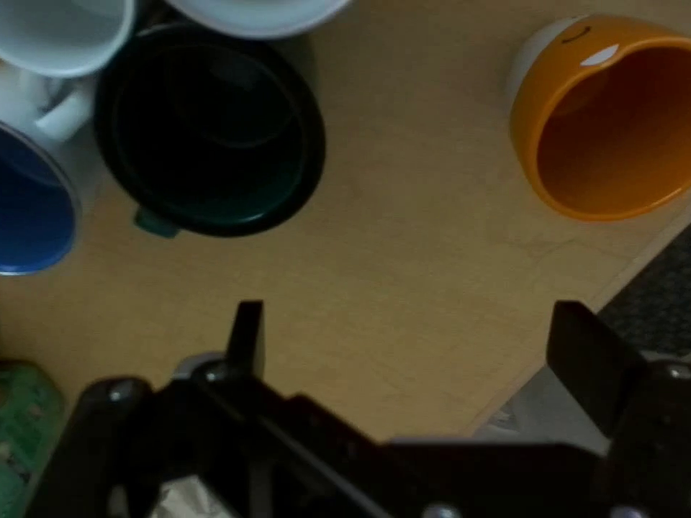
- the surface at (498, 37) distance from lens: 12 inches.
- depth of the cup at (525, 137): 9 inches.
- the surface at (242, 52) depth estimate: 8 inches.
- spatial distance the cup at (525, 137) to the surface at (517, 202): 5 inches.
